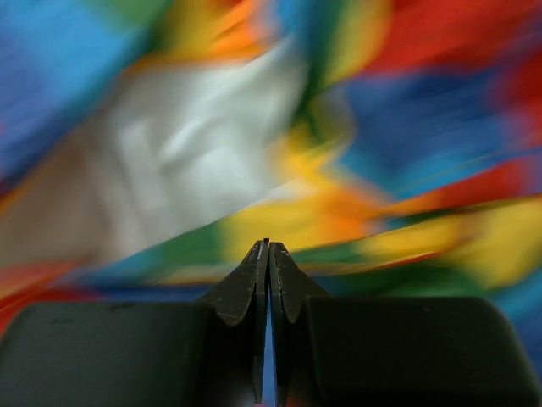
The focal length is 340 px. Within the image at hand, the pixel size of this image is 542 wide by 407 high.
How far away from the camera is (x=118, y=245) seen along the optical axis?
257 mm

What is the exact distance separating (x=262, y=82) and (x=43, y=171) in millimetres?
195

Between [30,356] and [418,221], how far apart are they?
215 mm

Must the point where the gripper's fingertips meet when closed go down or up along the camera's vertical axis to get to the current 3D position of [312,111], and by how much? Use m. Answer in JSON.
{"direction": "up", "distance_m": 0.084}

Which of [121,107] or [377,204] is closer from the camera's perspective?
[377,204]

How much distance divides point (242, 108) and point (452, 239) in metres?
0.165

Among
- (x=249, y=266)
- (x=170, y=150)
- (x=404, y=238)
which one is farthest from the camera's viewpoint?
(x=170, y=150)

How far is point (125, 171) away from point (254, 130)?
0.107m

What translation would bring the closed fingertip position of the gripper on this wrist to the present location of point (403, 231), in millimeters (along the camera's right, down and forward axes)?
(85, -3, 60)

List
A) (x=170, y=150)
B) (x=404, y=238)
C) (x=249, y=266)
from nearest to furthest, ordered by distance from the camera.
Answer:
(x=249, y=266) → (x=404, y=238) → (x=170, y=150)

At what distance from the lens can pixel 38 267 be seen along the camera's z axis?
0.267 m

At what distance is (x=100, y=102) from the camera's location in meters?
0.267

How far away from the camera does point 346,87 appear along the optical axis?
23.1 cm

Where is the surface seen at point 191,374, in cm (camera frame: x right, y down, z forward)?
(-0.7, 1.6, 3.0)

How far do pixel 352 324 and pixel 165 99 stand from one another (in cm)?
25.5

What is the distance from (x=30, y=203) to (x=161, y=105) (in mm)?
139

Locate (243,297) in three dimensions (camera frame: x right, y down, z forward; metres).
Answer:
(-0.006, 0.024, 0.084)

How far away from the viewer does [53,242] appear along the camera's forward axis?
268 mm

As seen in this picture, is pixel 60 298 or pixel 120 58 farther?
pixel 120 58

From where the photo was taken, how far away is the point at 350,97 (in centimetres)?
23.0

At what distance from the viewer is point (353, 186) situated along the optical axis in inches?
8.76

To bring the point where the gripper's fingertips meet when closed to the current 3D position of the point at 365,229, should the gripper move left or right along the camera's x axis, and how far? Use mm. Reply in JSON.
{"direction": "right", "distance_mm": 62}

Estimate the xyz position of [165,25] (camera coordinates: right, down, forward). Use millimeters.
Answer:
(-79, -137, 257)

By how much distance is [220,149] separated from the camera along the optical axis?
24.3 centimetres

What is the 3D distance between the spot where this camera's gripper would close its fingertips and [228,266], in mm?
78

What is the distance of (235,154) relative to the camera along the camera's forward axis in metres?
0.240

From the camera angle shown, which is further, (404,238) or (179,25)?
(179,25)
